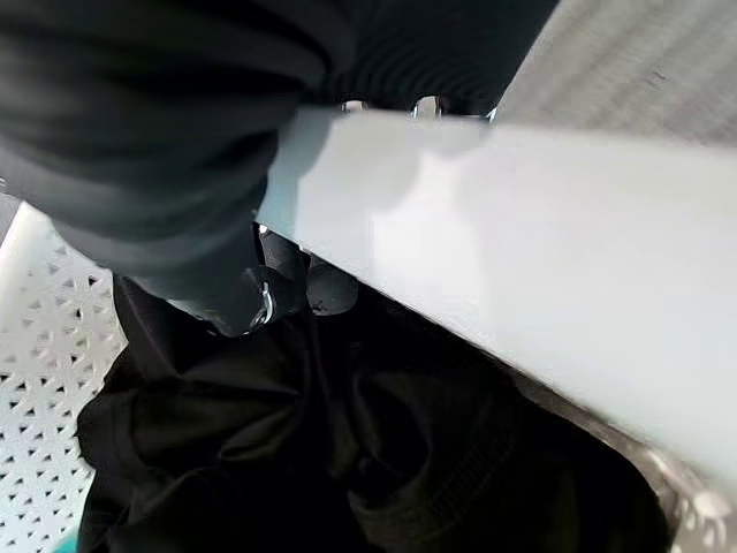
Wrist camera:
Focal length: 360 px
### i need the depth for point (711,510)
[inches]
approx. 4 in

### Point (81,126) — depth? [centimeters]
approx. 4 cm

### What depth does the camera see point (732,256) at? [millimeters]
approx. 40 mm

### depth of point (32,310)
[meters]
approx. 0.16 m

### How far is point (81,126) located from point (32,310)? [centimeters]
approx. 17 cm

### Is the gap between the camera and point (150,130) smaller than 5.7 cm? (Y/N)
Y

